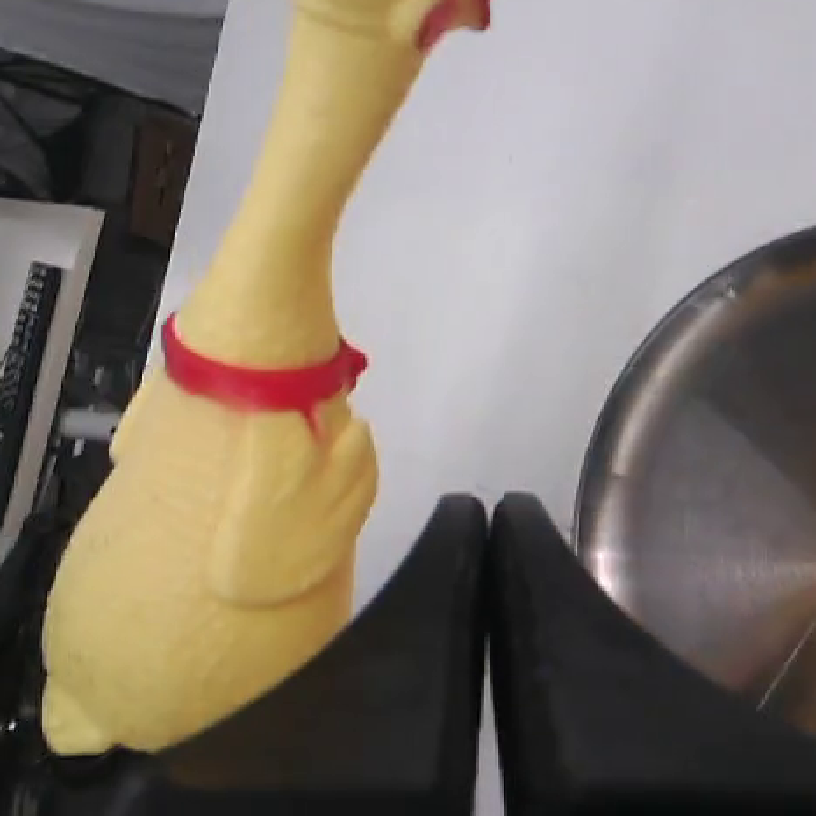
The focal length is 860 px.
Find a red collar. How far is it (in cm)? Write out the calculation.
Location: (248, 390)
Opposite edges: (166, 361), (353, 388)
Span in pixels = √((353 - 166)² + (388 - 361)²) = 189 px
Actual span ≈ 5.8 cm
Distance = focal length · actual span / span in pixels = 860 · 5.8 / 189 = 26.4 cm
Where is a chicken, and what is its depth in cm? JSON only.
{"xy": [207, 569], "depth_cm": 27.4}
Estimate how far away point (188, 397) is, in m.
0.27
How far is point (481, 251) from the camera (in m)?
0.55
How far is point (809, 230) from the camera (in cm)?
35.2
